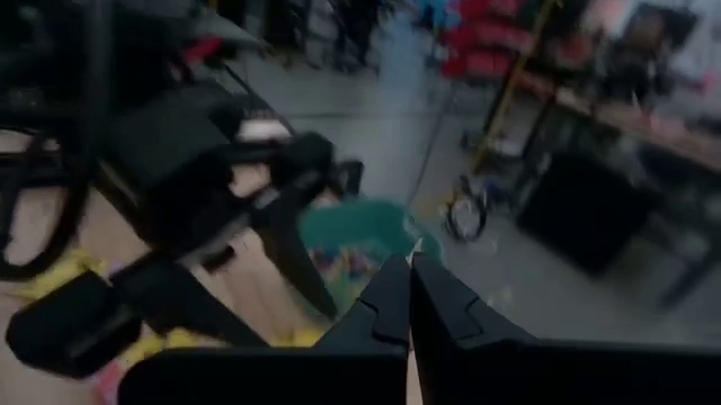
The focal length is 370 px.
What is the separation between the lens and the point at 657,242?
2.72 m

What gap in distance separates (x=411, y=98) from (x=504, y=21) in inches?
54.50

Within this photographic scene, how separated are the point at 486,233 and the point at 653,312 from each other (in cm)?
102.1

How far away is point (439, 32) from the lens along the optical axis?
4738mm

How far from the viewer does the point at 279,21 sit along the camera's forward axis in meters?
4.34

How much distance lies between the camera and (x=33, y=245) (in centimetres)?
43.2

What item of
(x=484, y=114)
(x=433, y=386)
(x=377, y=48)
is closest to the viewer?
(x=433, y=386)

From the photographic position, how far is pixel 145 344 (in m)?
0.35

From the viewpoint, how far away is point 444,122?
13.201 feet

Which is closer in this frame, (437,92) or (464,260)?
(464,260)

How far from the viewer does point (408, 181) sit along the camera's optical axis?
8.781ft

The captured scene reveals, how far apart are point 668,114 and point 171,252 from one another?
3.12 metres

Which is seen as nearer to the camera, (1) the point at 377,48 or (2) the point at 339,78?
(2) the point at 339,78

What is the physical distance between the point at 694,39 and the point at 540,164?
1.21 metres

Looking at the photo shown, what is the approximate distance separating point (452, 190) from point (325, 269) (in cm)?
232.3

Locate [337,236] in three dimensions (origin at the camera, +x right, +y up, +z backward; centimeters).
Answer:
(-3.9, -4.8, -55.1)

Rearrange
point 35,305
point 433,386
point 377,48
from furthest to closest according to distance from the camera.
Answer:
1. point 377,48
2. point 35,305
3. point 433,386

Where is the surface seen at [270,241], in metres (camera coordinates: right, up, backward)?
(-0.056, -0.022, -0.221)

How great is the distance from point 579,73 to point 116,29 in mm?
3022

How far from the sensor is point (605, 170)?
6.727 feet

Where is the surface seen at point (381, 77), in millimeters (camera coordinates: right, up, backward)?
(237, 1714, -4902)

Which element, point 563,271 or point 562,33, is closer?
point 563,271

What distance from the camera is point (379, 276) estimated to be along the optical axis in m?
0.09
